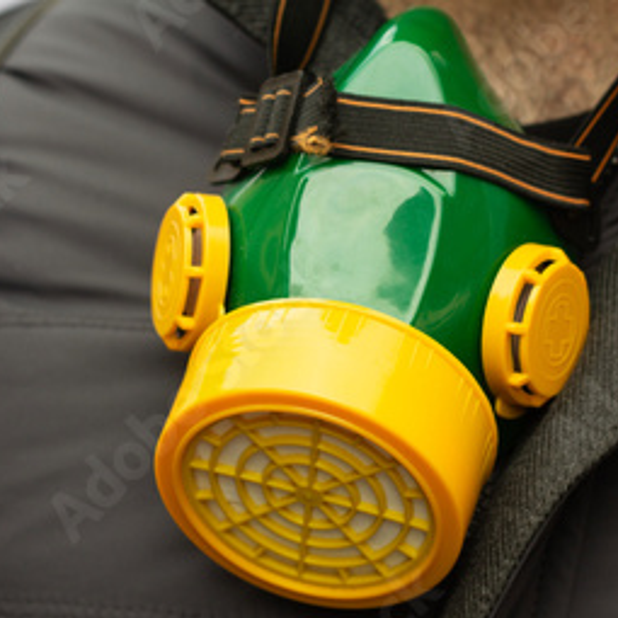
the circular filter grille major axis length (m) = 0.063
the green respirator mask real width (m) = 0.105
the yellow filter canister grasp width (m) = 0.075
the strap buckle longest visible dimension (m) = 0.028
